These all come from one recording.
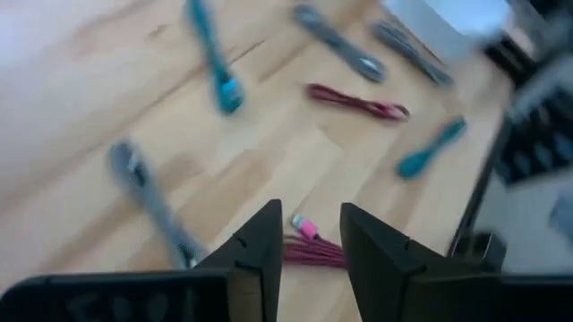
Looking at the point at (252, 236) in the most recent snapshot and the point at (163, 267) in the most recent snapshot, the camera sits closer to the point at (252, 236) in the most recent snapshot.
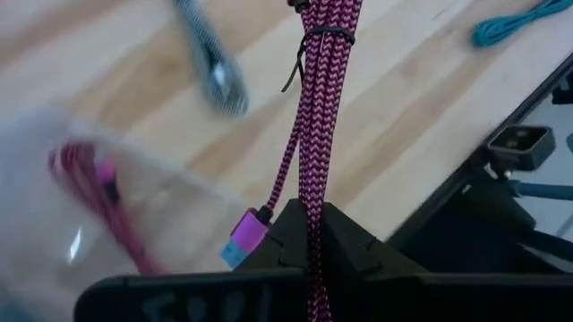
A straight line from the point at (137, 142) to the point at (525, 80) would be 17 in long.
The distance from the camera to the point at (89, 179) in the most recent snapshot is 8 in.
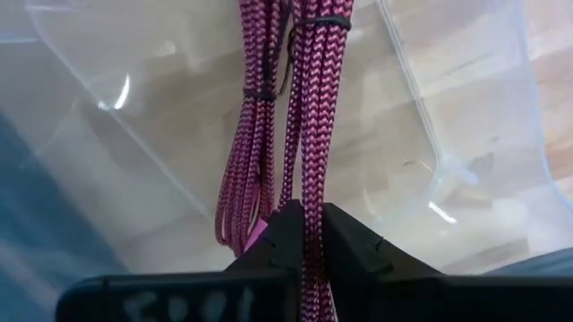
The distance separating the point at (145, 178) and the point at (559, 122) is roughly 9 in.
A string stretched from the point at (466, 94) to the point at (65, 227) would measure 9 in.
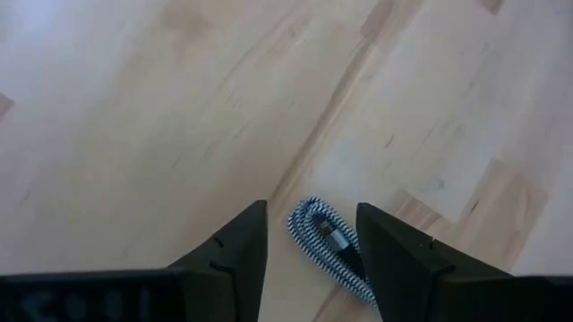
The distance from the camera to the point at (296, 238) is 6 in.
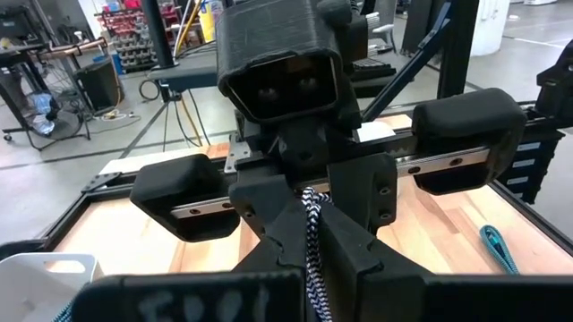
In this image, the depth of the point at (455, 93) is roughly 21 in.
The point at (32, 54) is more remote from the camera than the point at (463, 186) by 124 in.
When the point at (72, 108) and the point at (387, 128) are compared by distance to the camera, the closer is the point at (387, 128).
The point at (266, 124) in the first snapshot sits 13 in from the camera.
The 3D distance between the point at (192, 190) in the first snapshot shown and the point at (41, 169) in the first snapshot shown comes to 5 in.
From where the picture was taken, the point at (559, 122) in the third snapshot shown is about 6 in away.
